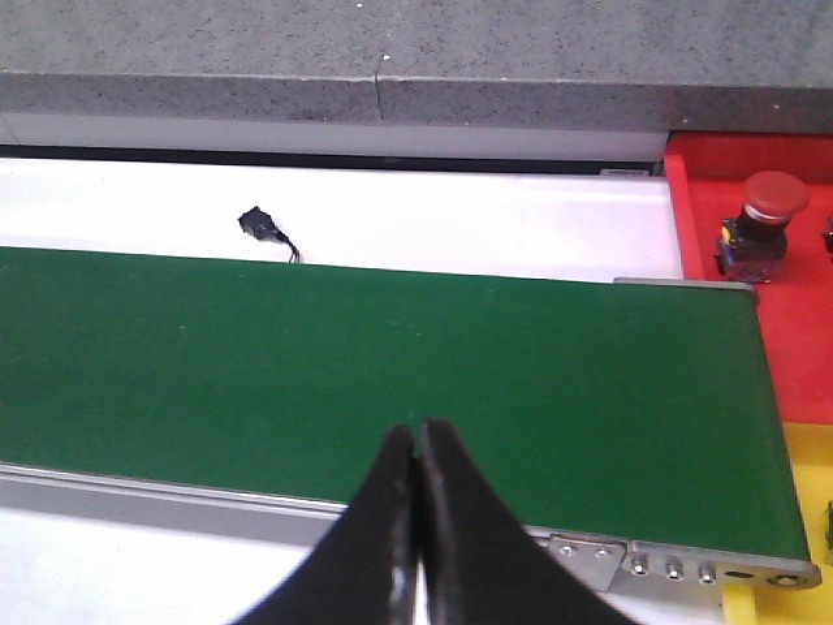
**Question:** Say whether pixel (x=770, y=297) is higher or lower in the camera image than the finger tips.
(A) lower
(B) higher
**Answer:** B

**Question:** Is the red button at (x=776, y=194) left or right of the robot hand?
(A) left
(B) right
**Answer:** B

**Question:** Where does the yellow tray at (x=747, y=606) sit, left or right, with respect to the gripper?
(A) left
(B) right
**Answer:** B

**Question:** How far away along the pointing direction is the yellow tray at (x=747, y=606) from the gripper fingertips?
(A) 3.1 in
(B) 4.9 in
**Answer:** B

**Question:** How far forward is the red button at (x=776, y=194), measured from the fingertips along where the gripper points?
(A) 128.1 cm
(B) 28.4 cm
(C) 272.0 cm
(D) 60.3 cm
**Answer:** B

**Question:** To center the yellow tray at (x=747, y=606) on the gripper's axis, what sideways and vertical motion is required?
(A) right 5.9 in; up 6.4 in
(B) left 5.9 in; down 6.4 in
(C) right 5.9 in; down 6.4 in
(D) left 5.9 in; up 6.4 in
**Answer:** C

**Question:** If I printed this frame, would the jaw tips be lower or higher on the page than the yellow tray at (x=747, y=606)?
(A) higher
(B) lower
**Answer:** A

